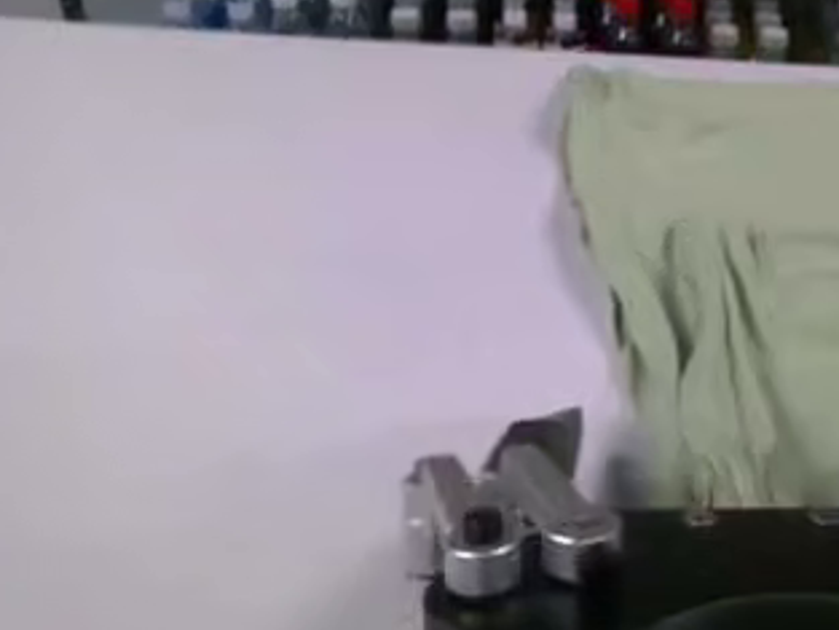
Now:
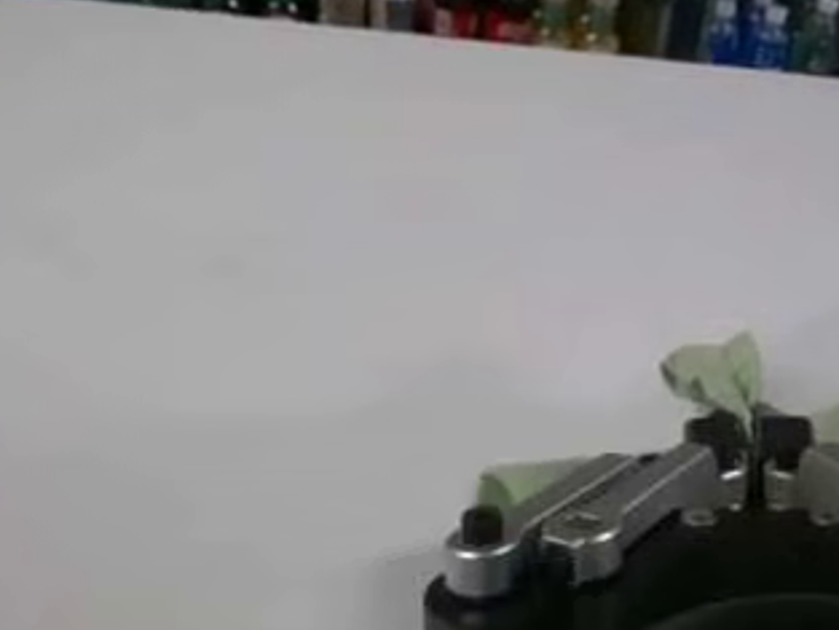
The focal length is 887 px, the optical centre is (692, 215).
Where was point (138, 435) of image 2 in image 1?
[257, 459]
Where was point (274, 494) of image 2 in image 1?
[396, 532]
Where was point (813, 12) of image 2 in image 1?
out of view
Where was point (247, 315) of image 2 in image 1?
[385, 331]
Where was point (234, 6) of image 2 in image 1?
hidden
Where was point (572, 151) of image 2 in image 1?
[741, 162]
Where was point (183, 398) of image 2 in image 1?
[309, 419]
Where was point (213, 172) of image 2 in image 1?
[363, 188]
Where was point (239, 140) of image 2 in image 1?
[393, 157]
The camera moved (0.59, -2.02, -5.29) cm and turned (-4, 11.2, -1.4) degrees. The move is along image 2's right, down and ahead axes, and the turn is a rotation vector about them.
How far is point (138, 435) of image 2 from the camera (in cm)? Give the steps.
Match in image 1: (257, 459)
Lens distortion: small
With the camera's turn undone = (257, 459) rotated by (4, -11.2, 1.4) degrees = (20, 406)
Shift in x = 20 - 138 = -118 px
Pixels from centre = 20 - 692 = -672 px
Depth = (focal length * move right - pixels from centre * move ahead) / shift = (887 * 0.59 - (-672) * (-5.29)) / (-118) = (523.33 - 3554.88) / (-118) = -3031.55 / (-118) = 25.7 cm
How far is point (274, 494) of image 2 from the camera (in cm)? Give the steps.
Match in image 1: (396, 532)
Lens distortion: small
With the camera's turn undone = (396, 532) rotated by (4, -11.2, 1.4) degrees = (189, 479)
Shift in x = 189 - 274 = -85 px
Pixels from centre = 189 - 692 = -503 px
Depth = (focal length * move right - pixels from centre * move ahead) / shift = (887 * 0.59 - (-503) * (-5.29)) / (-85) = (523.33 - 2660.87) / (-85) = -2137.54 / (-85) = 25.1 cm
